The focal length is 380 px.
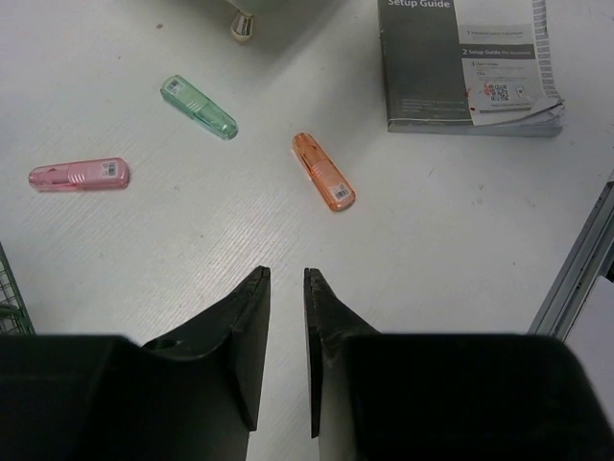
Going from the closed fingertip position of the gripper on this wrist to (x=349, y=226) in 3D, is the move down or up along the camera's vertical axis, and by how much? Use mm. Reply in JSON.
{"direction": "up", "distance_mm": 24}

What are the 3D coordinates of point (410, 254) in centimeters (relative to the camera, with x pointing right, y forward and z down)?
(10.4, 35.5, 1.9)

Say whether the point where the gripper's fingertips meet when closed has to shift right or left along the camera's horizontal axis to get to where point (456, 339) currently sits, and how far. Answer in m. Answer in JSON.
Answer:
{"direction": "right", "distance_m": 0.020}

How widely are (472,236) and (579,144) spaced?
0.558 ft

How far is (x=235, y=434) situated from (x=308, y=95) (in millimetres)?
364

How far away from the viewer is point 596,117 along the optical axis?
0.411m

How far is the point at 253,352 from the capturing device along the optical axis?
10.7 cm

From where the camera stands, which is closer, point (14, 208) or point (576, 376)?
point (576, 376)

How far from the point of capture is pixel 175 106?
0.373 meters

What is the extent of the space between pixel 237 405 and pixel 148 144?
1.100ft

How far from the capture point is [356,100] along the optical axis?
15.52 inches

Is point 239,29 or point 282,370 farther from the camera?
point 239,29

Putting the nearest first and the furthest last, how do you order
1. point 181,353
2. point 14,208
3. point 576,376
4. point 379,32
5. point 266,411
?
point 576,376 → point 181,353 → point 266,411 → point 14,208 → point 379,32

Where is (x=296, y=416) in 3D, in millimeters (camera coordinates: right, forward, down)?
(-2, 311, 151)

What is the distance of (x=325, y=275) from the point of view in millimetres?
344

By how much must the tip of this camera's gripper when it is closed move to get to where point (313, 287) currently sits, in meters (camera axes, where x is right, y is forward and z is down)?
(0.010, -0.032, 0.000)

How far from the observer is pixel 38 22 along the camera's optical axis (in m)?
0.389

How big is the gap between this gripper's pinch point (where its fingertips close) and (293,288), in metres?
0.192

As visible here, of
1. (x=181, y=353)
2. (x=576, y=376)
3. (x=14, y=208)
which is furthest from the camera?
(x=14, y=208)

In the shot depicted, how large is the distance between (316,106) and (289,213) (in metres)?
0.120

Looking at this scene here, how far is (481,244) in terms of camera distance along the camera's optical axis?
36.3cm

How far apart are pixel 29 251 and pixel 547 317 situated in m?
0.474

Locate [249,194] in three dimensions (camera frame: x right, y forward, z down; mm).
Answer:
(-47, 358, -38)

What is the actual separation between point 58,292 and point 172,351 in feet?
1.034

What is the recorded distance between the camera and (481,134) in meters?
0.392

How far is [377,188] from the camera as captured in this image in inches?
14.55
